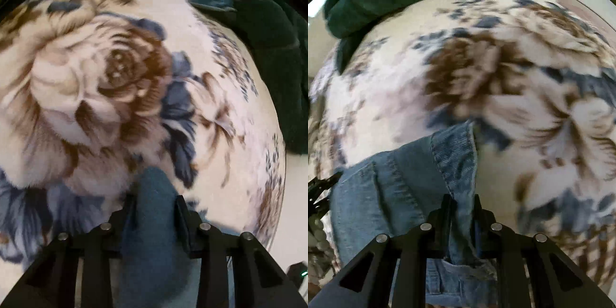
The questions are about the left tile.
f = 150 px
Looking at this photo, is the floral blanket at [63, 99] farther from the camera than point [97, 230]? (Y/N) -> Y.
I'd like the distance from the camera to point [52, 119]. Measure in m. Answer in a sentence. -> The distance from the camera to point [52, 119] is 0.087m.
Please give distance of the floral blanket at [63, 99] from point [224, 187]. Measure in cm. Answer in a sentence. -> Measured point to point, the floral blanket at [63, 99] and point [224, 187] are 20.2cm apart.
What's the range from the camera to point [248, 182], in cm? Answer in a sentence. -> In this image, the depth of point [248, 182] is roughly 20.9cm.
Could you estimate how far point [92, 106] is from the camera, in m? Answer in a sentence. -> The camera is separated from point [92, 106] by 0.104m.
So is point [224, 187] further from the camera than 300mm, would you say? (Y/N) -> N.
